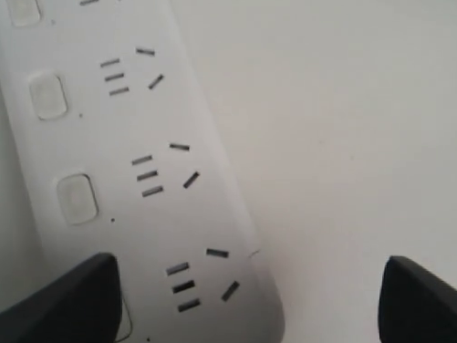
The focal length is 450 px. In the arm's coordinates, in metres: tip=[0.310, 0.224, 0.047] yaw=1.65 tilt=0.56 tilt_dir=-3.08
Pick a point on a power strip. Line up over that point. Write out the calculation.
Power strip: at (129, 180)
Going straight down, the gripper lands at: (247, 303)
Error right in the image ~ -0.042 m
Error up in the image ~ 0.041 m
Image right, in the arm's axes = (cos(yaw), sin(yaw)) = (cos(1.65), sin(1.65)) = (-0.079, 0.997)
Image up, in the arm's axes = (-sin(yaw), cos(yaw)) = (-0.997, -0.079)
Move = error right * image right + error up * image up = -0.042 * (-0.079, 0.997) + 0.041 * (-0.997, -0.079) = (-0.038, -0.045) m
Target = tip + move = (0.310, 0.224) + (-0.038, -0.045) = (0.272, 0.179) m
Length of the move = sqrt((-0.038)**2 + (-0.045)**2) = 0.059 m
Lined up before the move (within 0.02 m)? 0.059 >= 0.02, so no
